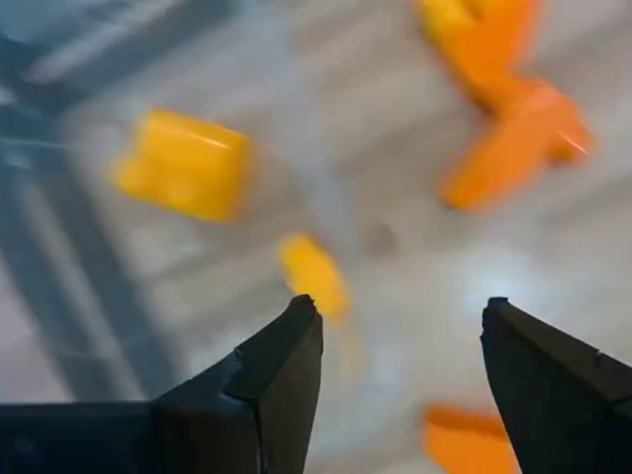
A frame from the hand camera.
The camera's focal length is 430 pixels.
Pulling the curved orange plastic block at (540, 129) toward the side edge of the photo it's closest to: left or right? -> Right
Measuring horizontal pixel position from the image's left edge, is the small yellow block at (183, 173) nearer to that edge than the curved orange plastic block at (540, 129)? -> Yes
